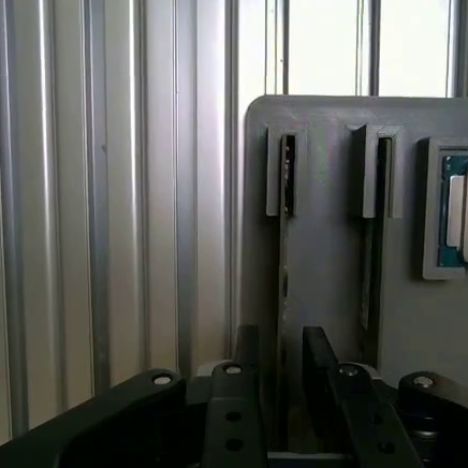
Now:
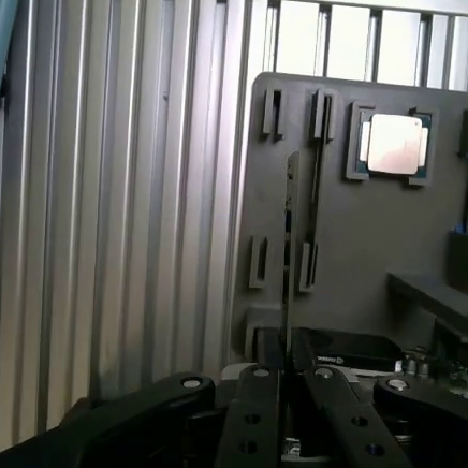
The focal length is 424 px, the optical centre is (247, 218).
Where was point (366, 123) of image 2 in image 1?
[456, 179]
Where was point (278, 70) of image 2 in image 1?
[291, 89]
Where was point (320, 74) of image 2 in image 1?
[364, 89]
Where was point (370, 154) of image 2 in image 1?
[467, 234]
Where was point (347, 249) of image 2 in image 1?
hidden
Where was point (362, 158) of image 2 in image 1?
[451, 242]
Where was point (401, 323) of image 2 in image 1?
out of view
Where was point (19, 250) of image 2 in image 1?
out of view
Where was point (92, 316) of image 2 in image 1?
out of view
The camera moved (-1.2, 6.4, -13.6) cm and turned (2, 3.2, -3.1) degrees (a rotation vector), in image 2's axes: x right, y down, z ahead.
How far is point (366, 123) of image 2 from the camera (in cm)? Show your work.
Match in image 1: (456, 179)
Lens distortion: small
Without the rotation = (456, 179) rotated by (-2, -3.2, 3.1) degrees = (428, 205)
Shift in y = 205 - 123 = 82 px
Pixels from centre = 205 - 218 = -13 px
Depth = (focal length * move down - pixels from centre * move ahead) / shift = (424 * 6.4 - (-13) * (-13.6)) / 82 = (2713.6 - 176.8) / 82 = 2536.8 / 82 = 30.9 cm
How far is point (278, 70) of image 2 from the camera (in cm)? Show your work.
Match in image 1: (291, 89)
Lens distortion: small
Without the rotation = (291, 89) rotated by (-2, -3.2, 3.1) degrees = (273, 107)
Shift in y = 107 - 70 = 37 px
Pixels from centre = 107 - 218 = -111 px
Depth = (focal length * move down - pixels from centre * move ahead) / shift = (424 * 6.4 - (-111) * (-13.6)) / 37 = (2713.6 - 1509.6) / 37 = 1204 / 37 = 32.5 cm
